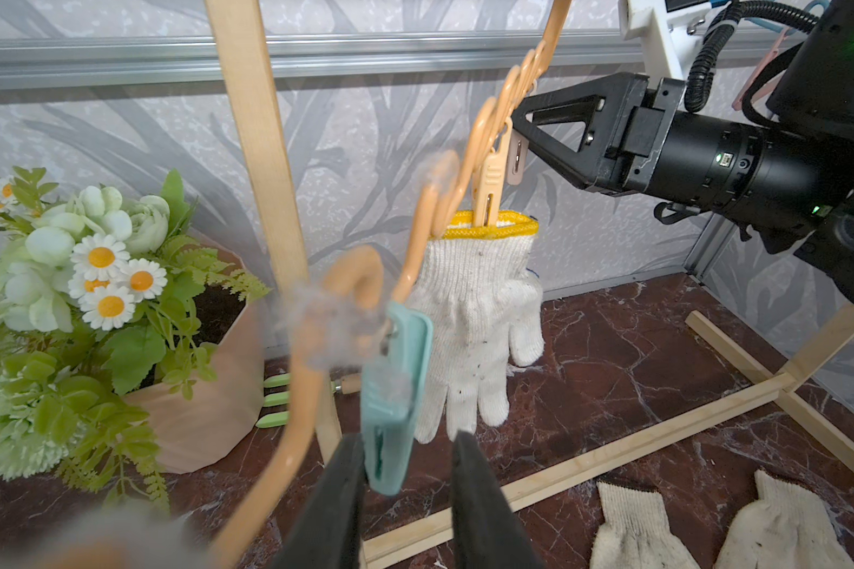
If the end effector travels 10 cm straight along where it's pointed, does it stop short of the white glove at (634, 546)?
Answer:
yes
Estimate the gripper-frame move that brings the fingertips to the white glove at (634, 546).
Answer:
Go 23.4 cm right, 33.9 cm down and 14.1 cm forward.
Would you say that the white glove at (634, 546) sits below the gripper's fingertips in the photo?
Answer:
Yes.
